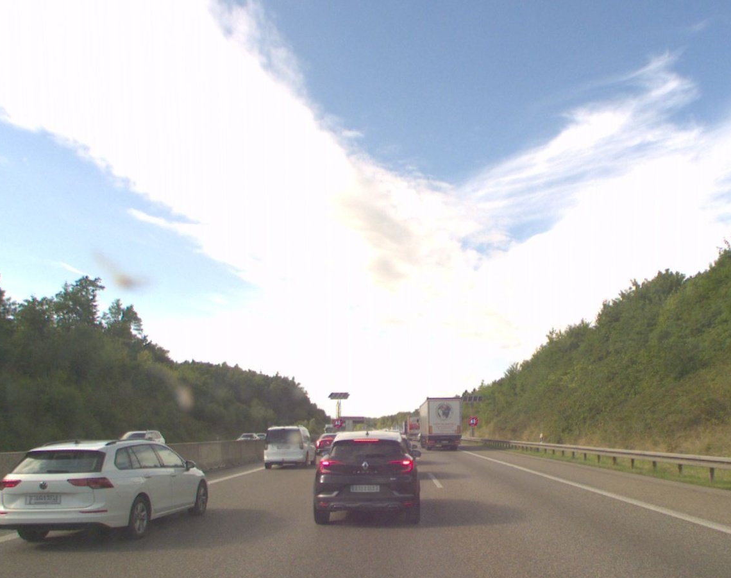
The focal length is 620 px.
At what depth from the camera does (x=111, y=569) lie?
676cm

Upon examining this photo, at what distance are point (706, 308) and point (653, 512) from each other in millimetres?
40257

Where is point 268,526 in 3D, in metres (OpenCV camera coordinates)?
(-1.59, 3.82, 9.67)

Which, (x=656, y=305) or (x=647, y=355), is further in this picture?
(x=656, y=305)

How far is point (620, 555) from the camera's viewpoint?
6.86m

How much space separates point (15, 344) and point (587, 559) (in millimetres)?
71852

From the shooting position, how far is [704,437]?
24.0 metres

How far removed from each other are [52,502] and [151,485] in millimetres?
1559

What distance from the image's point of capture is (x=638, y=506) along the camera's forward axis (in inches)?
444

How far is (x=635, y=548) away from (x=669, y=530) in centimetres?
178

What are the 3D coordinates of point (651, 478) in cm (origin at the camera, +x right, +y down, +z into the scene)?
(868, 560, 1765)

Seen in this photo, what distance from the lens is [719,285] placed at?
45.7 m

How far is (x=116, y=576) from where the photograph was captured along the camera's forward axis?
6.32 m

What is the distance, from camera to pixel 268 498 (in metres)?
14.0

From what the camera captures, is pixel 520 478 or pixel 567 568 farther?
pixel 520 478

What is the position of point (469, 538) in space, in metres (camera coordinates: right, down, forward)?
(1.45, 3.41, 8.08)

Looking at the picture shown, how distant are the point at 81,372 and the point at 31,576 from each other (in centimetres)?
7768

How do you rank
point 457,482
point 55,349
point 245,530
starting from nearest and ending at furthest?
point 245,530
point 457,482
point 55,349

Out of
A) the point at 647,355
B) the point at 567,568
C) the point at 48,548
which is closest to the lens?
the point at 567,568

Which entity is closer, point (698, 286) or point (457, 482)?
point (457, 482)

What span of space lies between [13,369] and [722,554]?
68.4 metres

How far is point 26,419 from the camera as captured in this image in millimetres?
51225

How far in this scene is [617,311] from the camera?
212 ft
